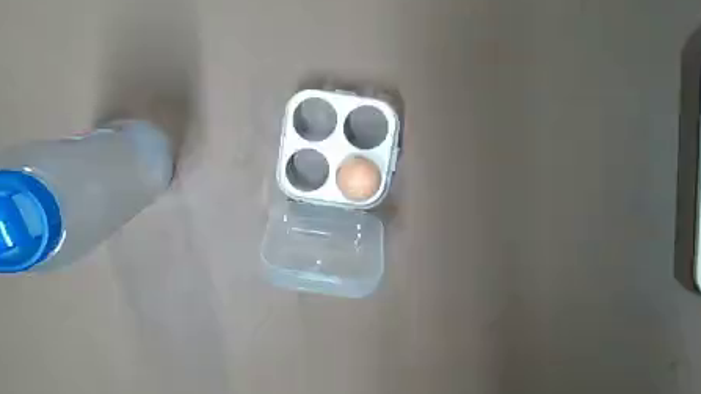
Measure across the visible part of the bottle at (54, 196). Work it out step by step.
True size ~ 8.5 cm
Edges: (42, 142), (69, 263)
Size in the image = sqrt((69 - 42)**2 + (263 - 142)**2) = 124 px
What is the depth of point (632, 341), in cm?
62.0
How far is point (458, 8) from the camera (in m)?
0.55
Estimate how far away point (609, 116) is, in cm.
56.8
